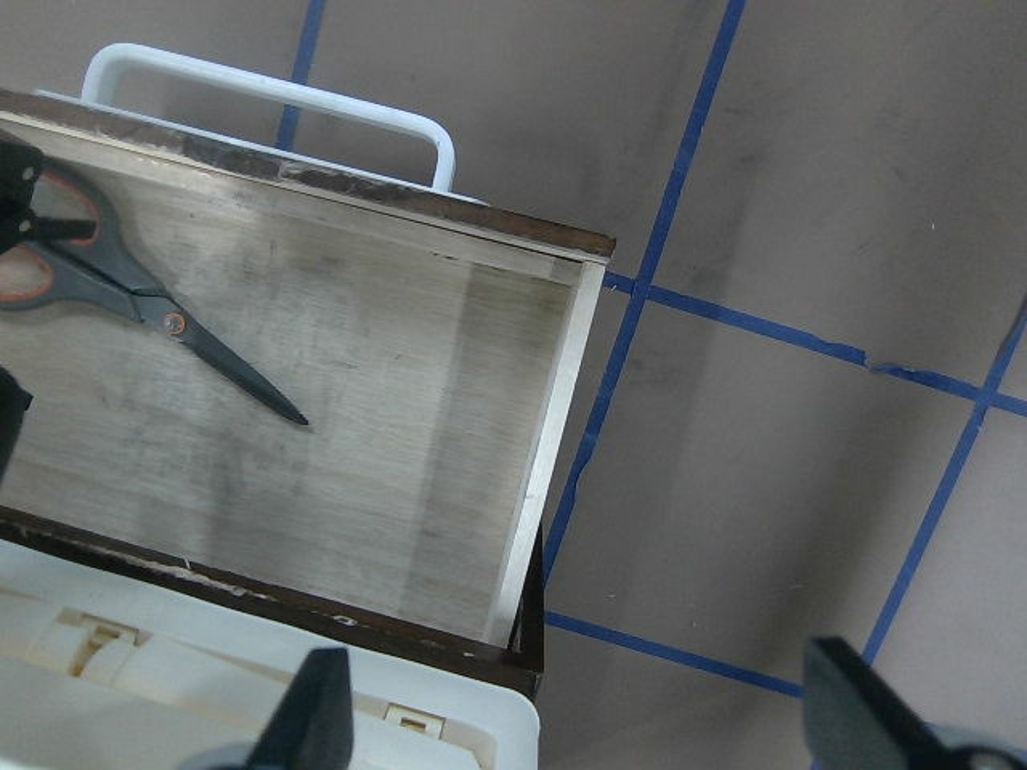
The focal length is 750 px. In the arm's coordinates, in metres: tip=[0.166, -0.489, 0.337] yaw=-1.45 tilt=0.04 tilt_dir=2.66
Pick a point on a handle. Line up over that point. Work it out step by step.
Handle: pixel (122, 56)
Going straight down, the gripper lands at: (556, 463)
Offset right in the picture ≈ -0.183 m
Offset up in the picture ≈ 0.181 m
Picture right, in the arm's axes = (cos(yaw), sin(yaw)) = (cos(-1.45), sin(-1.45)) = (0.121, -0.993)
Picture up, in the arm's axes = (-sin(yaw), cos(yaw)) = (0.993, 0.121)
Move = offset right × picture right + offset up × picture up = -0.183 × (0.121, -0.993) + 0.181 × (0.993, 0.121) = (0.158, 0.204) m
Target = tip + move = (0.166, -0.489) + (0.158, 0.204) = (0.324, -0.285) m
Length of the move = √(0.158² + 0.204²) = 0.258 m
Lined up to begin with (within 0.02 m)? 0.258 ≥ 0.02, so no
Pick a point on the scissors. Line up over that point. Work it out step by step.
Scissors: pixel (93, 268)
Going straight down, the gripper lands at: (556, 463)
Offset right in the picture ≈ -0.221 m
Offset up in the picture ≈ 0.092 m
Picture right, in the arm's axes = (cos(yaw), sin(yaw)) = (cos(-1.45), sin(-1.45)) = (0.121, -0.993)
Picture up, in the arm's axes = (-sin(yaw), cos(yaw)) = (0.993, 0.121)
Move = offset right × picture right + offset up × picture up = -0.221 × (0.121, -0.993) + 0.092 × (0.993, 0.121) = (0.065, 0.231) m
Target = tip + move = (0.166, -0.489) + (0.065, 0.231) = (0.231, -0.258) m
Length of the move = √(0.065² + 0.231²) = 0.240 m
Lined up to begin with (within 0.02 m)? 0.240 ≥ 0.02, so no
